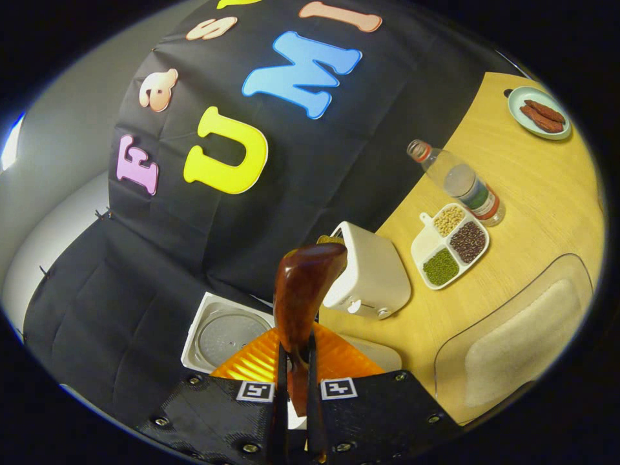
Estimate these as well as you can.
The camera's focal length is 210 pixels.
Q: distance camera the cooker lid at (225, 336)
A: It's roughly 0.382 metres from the lens.
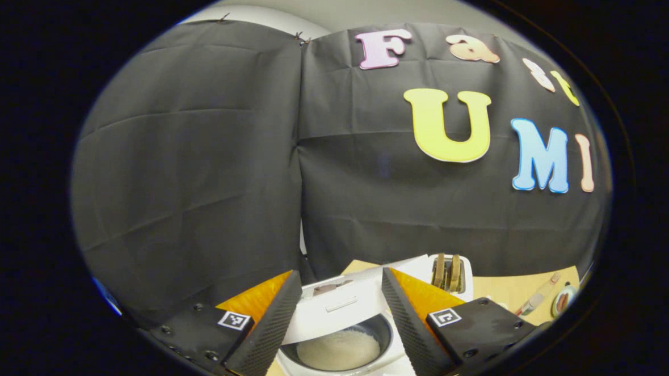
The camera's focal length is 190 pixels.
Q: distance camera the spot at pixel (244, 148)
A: It's roughly 0.684 metres from the lens.
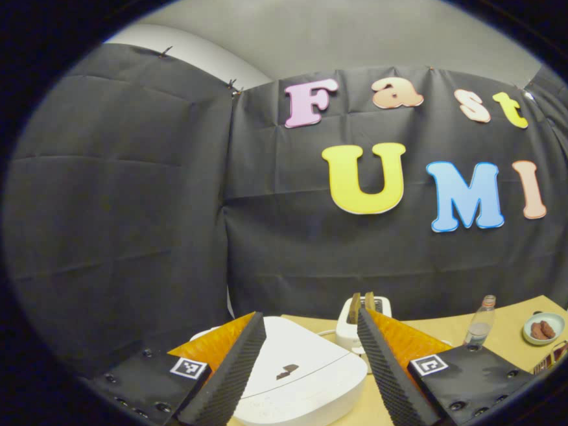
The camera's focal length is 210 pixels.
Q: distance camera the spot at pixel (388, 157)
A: It's roughly 0.729 metres from the lens.
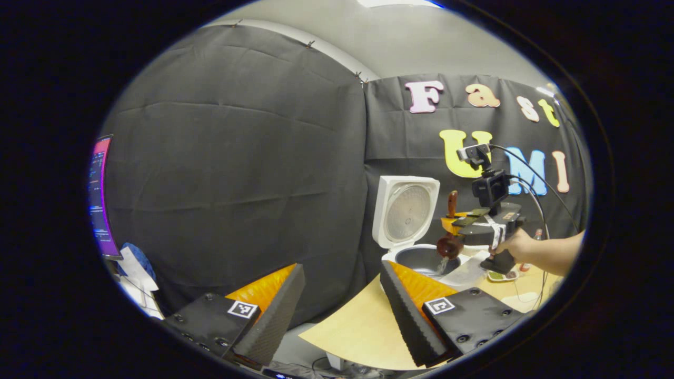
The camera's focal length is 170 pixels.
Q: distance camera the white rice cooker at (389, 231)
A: It's roughly 0.540 metres from the lens.
